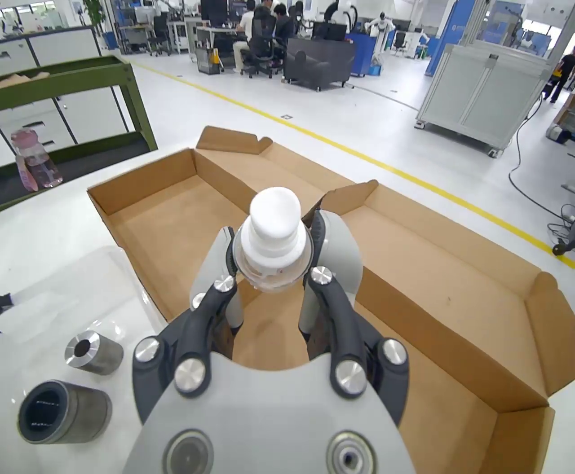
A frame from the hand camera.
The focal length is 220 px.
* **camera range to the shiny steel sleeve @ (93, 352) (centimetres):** 22
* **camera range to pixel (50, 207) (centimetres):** 43
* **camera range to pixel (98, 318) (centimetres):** 28
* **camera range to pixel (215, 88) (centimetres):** 324
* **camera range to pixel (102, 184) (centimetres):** 38
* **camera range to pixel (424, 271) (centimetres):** 30
